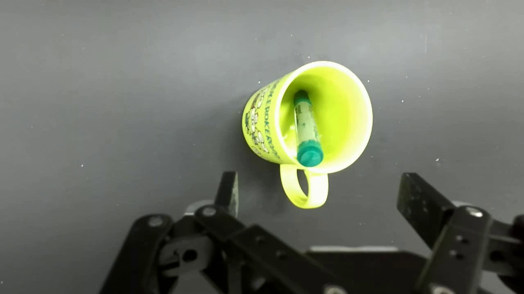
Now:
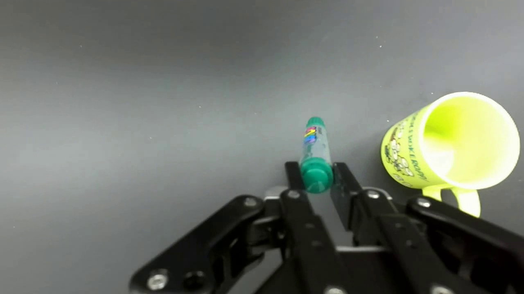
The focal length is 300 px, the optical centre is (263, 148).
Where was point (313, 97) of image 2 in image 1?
[165, 41]
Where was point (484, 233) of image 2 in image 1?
on the gripper
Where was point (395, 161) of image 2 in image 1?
[253, 134]
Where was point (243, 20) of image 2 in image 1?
out of view
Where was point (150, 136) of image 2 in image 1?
out of view
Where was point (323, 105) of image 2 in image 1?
[177, 54]
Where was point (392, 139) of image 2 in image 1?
[252, 106]
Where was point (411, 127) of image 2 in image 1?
[269, 97]
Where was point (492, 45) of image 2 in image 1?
[365, 15]
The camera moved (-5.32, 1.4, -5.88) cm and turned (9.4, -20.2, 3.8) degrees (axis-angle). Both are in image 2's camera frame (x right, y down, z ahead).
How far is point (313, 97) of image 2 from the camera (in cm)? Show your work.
Match in image 1: (165, 41)
Lens distortion: small
Without the rotation = (165, 41) rotated by (-9.4, 20.2, -3.8) degrees = (271, 101)
Shift in x = 271 - 313 = -42 px
Pixels from centre = 271 - 263 = 8 px
Depth = (focal length * move right - pixels from centre * move ahead) / shift = (300 * (-5.32) - 8 * (-5.88)) / (-42) = (-1596 - (-47.04)) / (-42) = -1548.96 / (-42) = 36.9 cm
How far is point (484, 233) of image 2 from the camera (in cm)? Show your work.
Match in image 1: it moves with the camera, so can't triangulate
Depth by eye ≈ 10.2 cm
